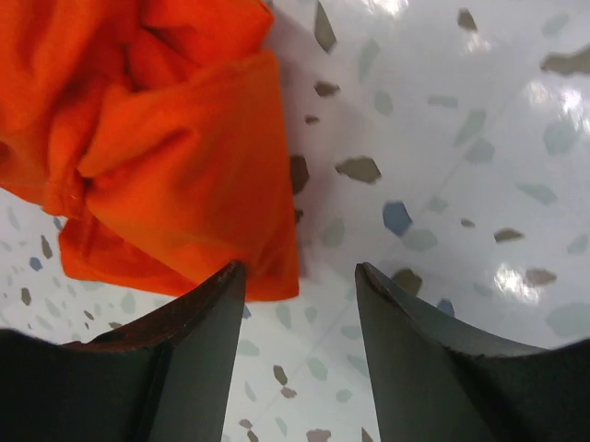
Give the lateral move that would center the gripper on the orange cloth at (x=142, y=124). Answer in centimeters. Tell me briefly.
Should be 4.5 centimetres left.

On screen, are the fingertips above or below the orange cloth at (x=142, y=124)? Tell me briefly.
The fingertips appear below the orange cloth at (x=142, y=124) in the frame.

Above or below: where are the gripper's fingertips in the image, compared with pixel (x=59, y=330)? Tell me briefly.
In the image, the gripper's fingertips are above pixel (x=59, y=330).

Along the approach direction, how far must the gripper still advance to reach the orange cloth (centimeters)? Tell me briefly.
It's 0.8 centimetres.

